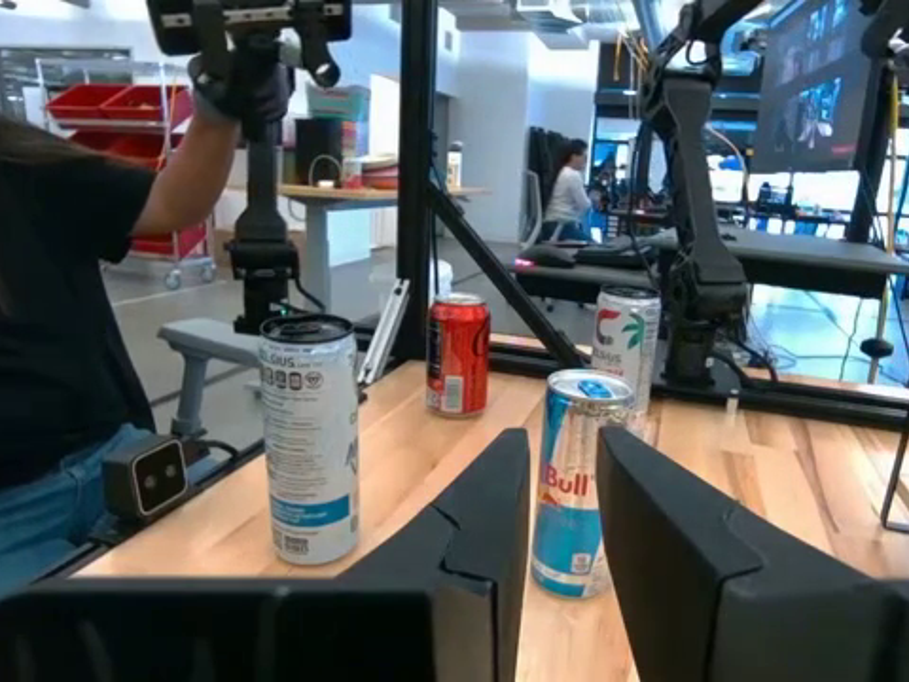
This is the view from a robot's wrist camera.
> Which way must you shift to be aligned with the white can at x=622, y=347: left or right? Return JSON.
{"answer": "right"}
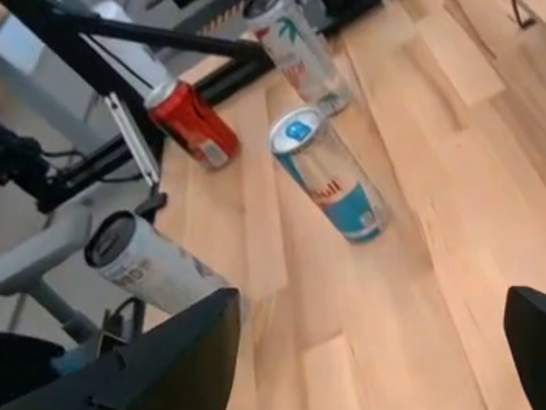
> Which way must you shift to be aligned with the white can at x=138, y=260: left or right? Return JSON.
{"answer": "left"}
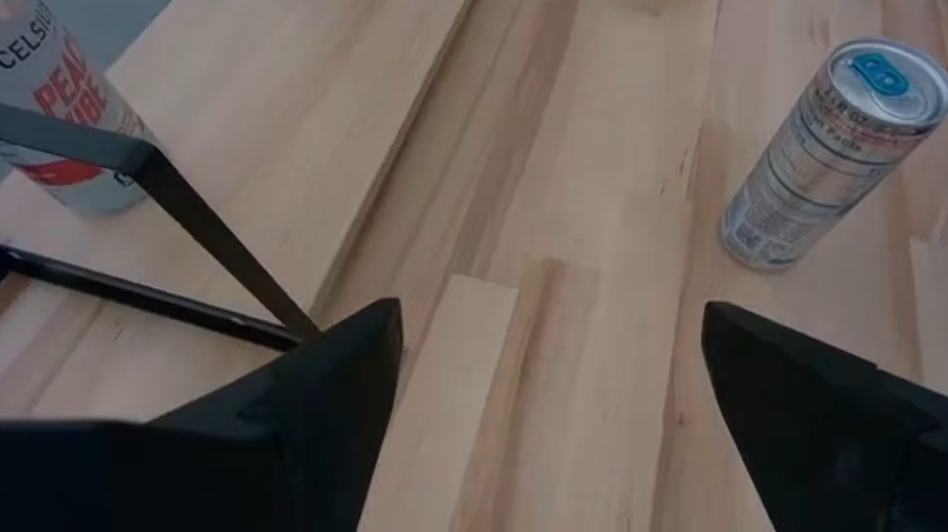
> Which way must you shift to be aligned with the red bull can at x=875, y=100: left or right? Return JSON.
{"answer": "right"}
